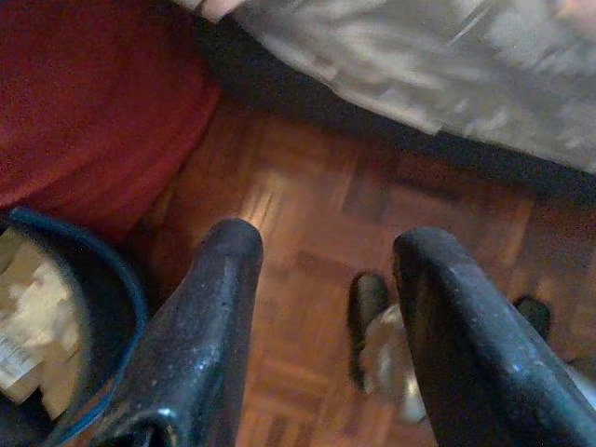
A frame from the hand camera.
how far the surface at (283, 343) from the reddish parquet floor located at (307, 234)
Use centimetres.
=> 19.3
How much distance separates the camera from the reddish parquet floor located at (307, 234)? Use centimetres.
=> 65.3
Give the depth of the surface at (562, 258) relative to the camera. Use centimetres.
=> 65.5
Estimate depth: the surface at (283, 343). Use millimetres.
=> 649
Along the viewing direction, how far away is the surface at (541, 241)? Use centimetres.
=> 65.5
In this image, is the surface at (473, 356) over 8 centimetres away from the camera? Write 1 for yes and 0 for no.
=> 0
